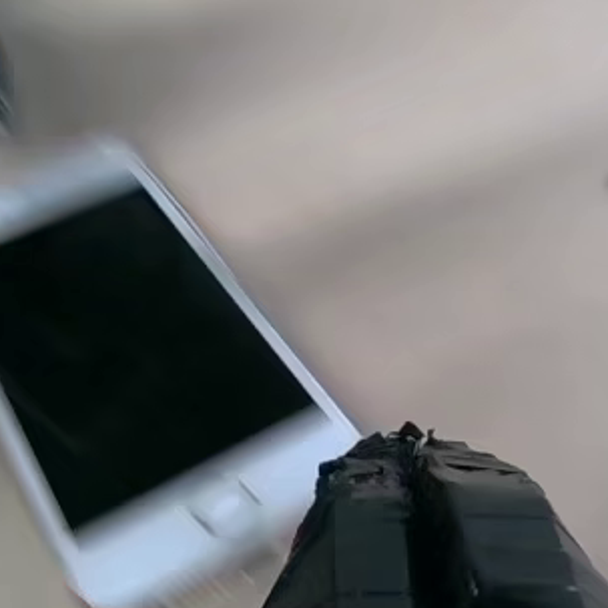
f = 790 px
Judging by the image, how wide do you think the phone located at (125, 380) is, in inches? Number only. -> 2.4
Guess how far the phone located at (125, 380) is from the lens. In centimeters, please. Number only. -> 16.5
